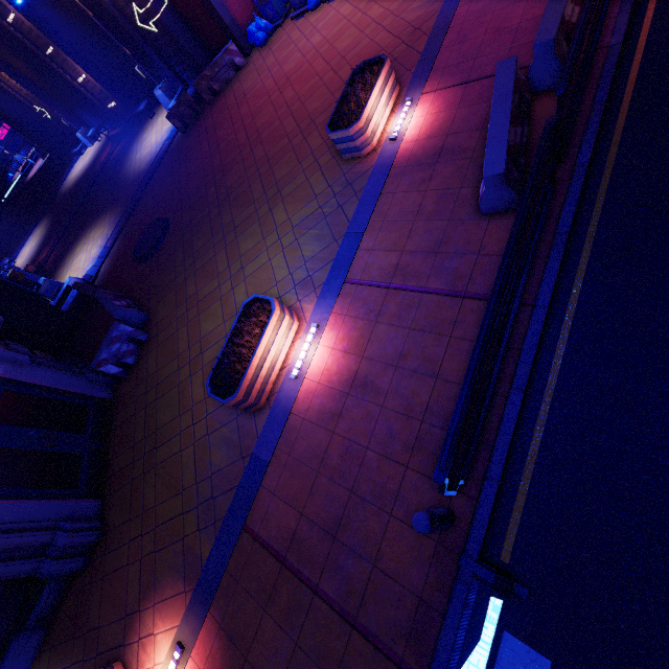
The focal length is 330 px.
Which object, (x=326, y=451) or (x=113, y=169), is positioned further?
(x=113, y=169)

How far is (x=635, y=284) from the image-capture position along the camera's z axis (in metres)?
4.46

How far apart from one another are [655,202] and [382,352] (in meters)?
4.43

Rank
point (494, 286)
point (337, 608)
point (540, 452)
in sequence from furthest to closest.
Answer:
point (337, 608) > point (540, 452) > point (494, 286)

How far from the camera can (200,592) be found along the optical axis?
5.95 metres

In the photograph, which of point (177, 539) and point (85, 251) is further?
point (85, 251)

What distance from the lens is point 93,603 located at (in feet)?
23.9

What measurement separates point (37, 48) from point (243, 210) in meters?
20.6

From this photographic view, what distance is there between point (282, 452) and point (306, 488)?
84cm

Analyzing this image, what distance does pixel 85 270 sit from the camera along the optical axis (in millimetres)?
15797

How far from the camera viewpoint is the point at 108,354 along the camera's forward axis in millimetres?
9734

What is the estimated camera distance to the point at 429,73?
7.96 meters

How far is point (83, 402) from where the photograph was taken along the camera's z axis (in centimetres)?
937

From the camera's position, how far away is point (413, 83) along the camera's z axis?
8141mm

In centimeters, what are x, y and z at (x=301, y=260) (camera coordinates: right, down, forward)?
(-78, -174, 789)

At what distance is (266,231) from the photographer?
9109 mm

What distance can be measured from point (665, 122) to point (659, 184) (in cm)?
113

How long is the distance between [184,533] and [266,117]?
41.5ft

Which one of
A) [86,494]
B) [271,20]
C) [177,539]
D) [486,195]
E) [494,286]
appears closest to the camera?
[494,286]

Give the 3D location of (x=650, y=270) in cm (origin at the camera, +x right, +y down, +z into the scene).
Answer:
(419, -85, 443)

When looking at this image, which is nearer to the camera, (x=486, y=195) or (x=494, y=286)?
(x=494, y=286)

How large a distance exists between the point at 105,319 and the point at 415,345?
12143 mm

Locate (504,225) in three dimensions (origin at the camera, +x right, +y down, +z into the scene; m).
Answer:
(2.81, -1.81, 5.54)
